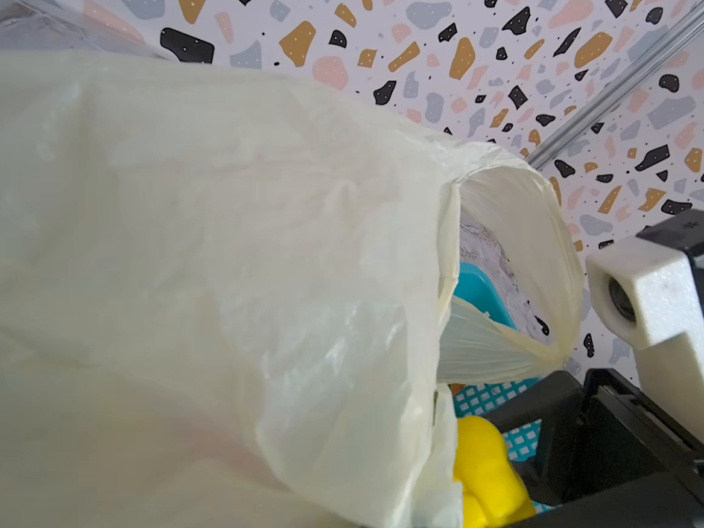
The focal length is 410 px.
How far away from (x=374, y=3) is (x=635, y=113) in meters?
0.558

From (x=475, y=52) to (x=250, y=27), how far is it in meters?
0.327

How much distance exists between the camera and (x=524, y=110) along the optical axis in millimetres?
745

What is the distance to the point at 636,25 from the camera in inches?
25.96

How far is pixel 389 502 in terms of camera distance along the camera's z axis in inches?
2.93

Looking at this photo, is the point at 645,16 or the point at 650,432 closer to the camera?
the point at 650,432

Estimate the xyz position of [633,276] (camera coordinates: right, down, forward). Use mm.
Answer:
(97, 4, 129)

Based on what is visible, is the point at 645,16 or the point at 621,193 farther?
the point at 621,193

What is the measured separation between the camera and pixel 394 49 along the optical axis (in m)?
0.582

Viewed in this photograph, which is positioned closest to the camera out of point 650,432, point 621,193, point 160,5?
point 650,432

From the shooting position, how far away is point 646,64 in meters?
0.714

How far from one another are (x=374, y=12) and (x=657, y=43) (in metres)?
0.555

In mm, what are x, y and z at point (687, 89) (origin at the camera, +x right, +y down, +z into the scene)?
(606, -294, 682)

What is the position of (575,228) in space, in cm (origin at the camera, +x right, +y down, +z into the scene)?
(46.8, -6.7, 79.9)

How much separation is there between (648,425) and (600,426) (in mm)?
22

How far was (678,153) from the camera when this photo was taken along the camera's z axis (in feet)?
2.241

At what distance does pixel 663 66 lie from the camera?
2.333 ft

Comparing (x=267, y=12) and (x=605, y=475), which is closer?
(x=605, y=475)

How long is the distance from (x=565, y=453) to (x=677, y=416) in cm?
5.7

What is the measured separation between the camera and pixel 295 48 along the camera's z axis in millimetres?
544

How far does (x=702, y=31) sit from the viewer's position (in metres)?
0.671

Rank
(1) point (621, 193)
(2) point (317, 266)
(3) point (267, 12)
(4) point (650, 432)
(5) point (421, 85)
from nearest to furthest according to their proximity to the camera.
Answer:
(2) point (317, 266) → (4) point (650, 432) → (3) point (267, 12) → (5) point (421, 85) → (1) point (621, 193)

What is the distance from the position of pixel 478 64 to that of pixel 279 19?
1.015ft
